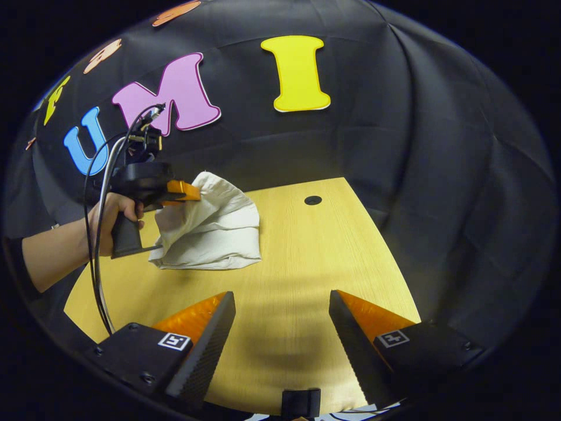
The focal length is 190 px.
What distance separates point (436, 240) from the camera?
0.455 m

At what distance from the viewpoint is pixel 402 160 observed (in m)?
0.525

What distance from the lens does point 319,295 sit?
0.301 meters

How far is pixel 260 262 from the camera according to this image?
1.318 ft

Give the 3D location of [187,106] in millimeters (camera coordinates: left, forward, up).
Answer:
(269, 414, 348)

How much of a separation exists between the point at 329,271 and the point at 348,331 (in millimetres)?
267

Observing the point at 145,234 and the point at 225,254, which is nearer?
the point at 225,254

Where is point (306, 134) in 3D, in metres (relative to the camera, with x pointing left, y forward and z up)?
(-0.080, 0.526, 0.264)

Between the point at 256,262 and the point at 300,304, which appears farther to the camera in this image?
the point at 256,262

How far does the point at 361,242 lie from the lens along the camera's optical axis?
0.388 metres

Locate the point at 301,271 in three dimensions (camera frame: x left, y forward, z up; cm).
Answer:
(-4.2, 36.0, -13.9)

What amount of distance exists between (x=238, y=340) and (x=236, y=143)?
0.573 meters

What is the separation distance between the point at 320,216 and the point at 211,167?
40.2cm

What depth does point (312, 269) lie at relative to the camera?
0.357m

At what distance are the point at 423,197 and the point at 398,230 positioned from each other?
0.632ft

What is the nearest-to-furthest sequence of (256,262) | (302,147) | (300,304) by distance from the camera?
(300,304)
(256,262)
(302,147)

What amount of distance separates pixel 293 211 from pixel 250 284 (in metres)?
0.270

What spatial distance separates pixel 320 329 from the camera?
241 mm

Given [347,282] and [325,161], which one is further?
[325,161]

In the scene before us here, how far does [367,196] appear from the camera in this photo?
668 millimetres

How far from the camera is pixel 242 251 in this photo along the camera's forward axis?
15.79 inches

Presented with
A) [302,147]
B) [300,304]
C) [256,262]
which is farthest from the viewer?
[302,147]

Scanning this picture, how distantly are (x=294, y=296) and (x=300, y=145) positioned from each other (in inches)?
18.98
